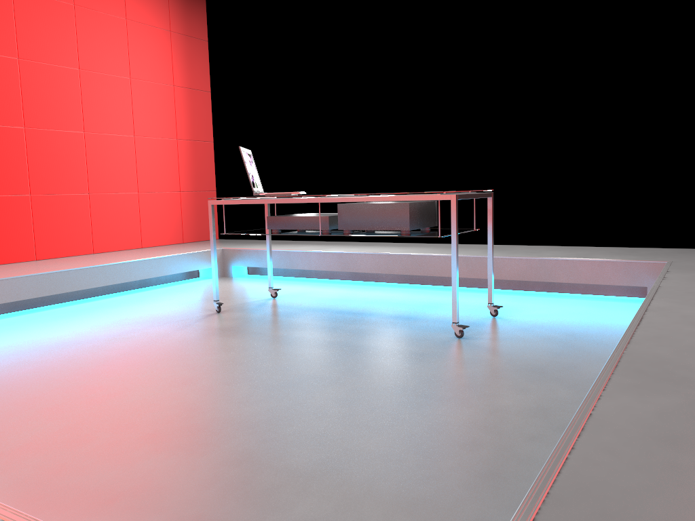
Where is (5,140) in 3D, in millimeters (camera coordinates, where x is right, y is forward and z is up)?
(-2486, 4370, 870)

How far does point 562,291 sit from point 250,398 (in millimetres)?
2570

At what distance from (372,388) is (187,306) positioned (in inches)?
81.2

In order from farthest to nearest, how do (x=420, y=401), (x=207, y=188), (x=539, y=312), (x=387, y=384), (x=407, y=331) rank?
(x=207, y=188) → (x=539, y=312) → (x=407, y=331) → (x=387, y=384) → (x=420, y=401)

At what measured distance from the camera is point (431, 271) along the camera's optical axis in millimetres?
4196

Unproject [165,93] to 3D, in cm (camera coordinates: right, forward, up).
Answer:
(-170, 562, 156)

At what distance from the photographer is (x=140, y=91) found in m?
5.37

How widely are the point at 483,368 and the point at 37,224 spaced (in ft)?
12.3

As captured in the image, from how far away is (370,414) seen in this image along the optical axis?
75.0 inches

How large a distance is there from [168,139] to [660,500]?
5470mm

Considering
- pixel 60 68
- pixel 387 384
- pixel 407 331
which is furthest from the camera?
pixel 60 68

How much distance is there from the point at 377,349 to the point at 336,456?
3.57ft

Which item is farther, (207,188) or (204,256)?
(207,188)

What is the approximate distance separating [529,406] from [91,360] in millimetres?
1846

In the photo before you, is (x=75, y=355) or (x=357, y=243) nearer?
(x=75, y=355)

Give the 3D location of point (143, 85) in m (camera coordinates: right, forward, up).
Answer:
(-1.83, 5.40, 1.57)

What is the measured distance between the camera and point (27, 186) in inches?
178

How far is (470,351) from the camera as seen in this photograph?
8.55ft

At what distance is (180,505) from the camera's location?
1.37m

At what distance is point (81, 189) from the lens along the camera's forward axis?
4.91 metres

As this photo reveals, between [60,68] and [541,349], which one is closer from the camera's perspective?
[541,349]

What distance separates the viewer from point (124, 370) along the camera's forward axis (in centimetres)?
247

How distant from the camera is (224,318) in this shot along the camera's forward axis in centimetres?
346
